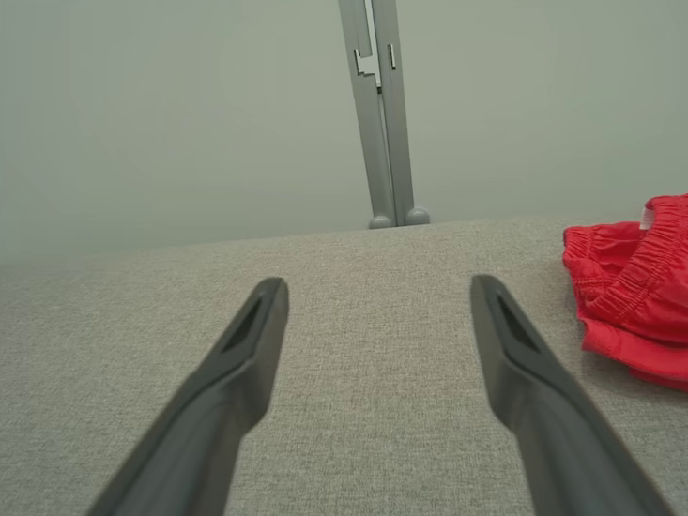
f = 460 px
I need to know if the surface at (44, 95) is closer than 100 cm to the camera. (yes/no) Yes.
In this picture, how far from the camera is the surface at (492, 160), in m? About 0.679 m.
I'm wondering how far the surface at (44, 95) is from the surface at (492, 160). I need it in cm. About 65.8 cm.
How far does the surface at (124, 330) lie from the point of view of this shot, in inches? About 13.6 in.
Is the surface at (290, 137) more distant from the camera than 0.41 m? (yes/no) Yes.
